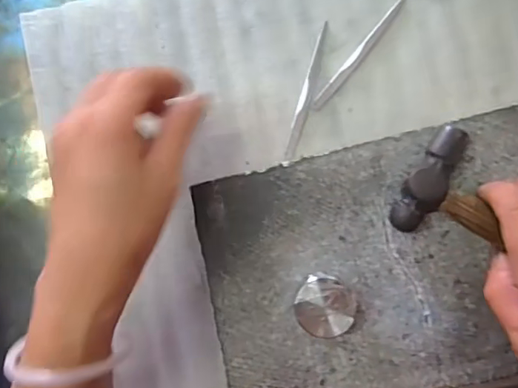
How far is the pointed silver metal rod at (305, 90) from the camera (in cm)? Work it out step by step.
Edges: (328, 23), (286, 161)
Real size ≈ 10.5 cm
Size in the image = √((328 - 286)² + (161 - 23)²) = 144 px
Focal length ≈ 490 px
Depth = focal length × real size / size in the image = 490 × 10.5 / 144 = 35.7 cm
